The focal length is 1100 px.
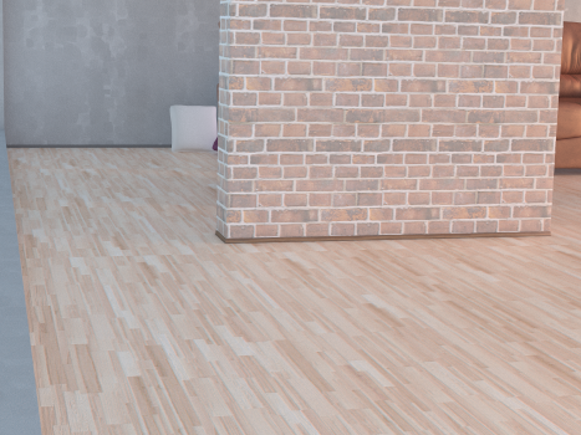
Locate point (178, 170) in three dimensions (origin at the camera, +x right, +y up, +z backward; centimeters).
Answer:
(-67, 28, -660)

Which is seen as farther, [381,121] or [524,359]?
[381,121]

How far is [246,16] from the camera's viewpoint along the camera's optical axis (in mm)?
4236

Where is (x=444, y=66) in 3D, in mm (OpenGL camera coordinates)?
(625, 614, -4477)

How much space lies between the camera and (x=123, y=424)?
7.64ft

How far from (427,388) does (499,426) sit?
0.28 meters

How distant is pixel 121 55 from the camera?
7.73 m

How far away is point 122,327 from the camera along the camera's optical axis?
3.09 metres

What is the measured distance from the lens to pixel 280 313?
329cm

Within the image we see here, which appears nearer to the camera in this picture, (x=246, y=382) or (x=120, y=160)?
(x=246, y=382)

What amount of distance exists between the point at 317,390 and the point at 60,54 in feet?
18.1

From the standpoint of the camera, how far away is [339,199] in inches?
175

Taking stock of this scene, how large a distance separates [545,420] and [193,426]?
769 millimetres

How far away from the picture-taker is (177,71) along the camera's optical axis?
7.85 metres

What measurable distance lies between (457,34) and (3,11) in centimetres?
405

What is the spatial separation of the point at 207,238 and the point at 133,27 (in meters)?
3.63

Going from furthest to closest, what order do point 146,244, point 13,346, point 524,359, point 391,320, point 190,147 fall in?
point 190,147 > point 146,244 > point 391,320 > point 524,359 > point 13,346

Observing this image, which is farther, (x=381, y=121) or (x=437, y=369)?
(x=381, y=121)

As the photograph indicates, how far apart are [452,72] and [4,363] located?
270 cm

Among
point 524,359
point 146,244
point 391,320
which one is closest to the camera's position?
point 524,359

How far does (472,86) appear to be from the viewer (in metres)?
4.52

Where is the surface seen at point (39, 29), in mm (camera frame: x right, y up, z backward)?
(-1730, 1297, -7556)

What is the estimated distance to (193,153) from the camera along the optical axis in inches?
298
